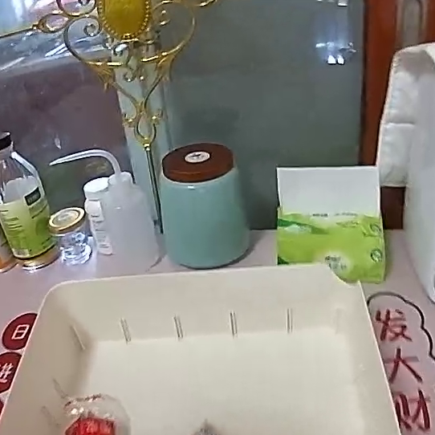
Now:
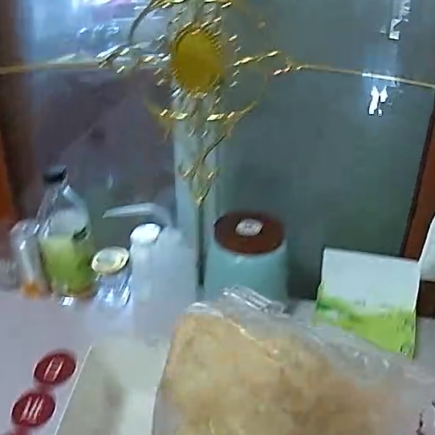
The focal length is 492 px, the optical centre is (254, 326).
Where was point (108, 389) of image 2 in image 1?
[74, 336]
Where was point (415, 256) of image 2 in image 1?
[371, 162]
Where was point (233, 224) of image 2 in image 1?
[181, 157]
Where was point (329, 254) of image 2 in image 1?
[282, 171]
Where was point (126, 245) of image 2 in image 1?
[81, 203]
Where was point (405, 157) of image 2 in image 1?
[346, 69]
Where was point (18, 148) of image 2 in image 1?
out of view
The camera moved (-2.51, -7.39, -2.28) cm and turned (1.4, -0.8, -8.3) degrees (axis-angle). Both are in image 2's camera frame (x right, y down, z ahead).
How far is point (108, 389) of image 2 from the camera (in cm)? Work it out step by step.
Same point in image 1: (74, 336)
Lens distortion: too large to triangulate
Estimated depth ~ 52.7 cm
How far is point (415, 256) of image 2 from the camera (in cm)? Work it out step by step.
Same point in image 1: (371, 162)
Lens distortion: too large to triangulate
Estimated depth ~ 64.8 cm
